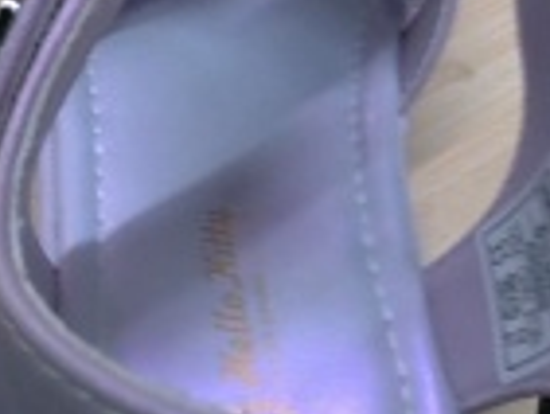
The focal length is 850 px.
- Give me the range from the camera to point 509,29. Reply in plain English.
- The estimated depth of point 509,29 from the camera is 17.6 centimeters.
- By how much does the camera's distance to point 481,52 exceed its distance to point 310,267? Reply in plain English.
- The difference in camera distance, point 481,52 minus point 310,267, is 5.9 centimeters.
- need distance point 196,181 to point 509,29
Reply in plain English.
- A straight line from point 196,181 to point 509,29 would be 8.5 centimeters long.
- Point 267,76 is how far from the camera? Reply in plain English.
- Seen from the camera, point 267,76 lies at a depth of 13.0 centimeters.
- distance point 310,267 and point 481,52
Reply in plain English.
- The direct distance between point 310,267 and point 481,52 works out to 7.7 centimeters.
